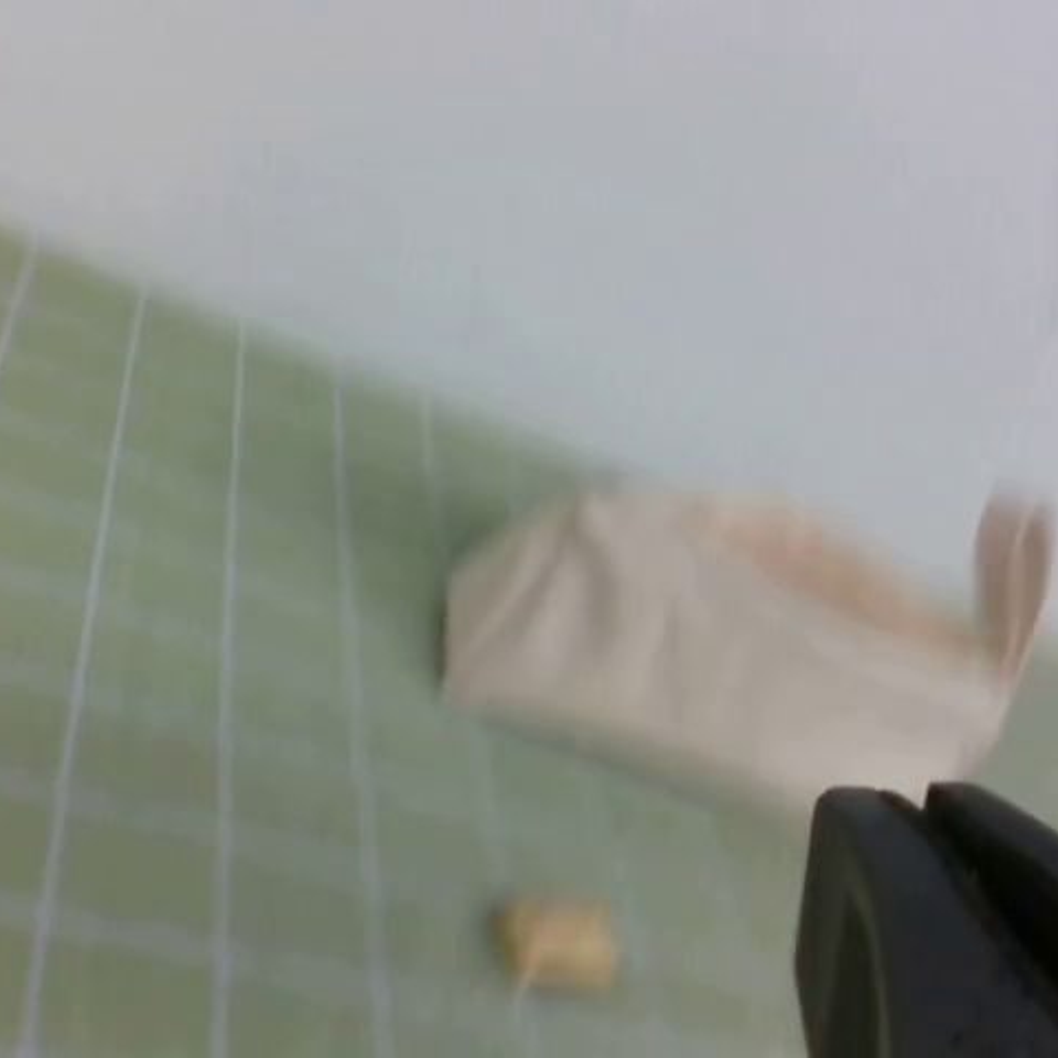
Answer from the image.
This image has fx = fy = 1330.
The eraser width (m)? Answer: 0.028
What depth does the camera see the eraser at (m)? Answer: 0.402
Distance of the case from the lens (m)? Answer: 0.447
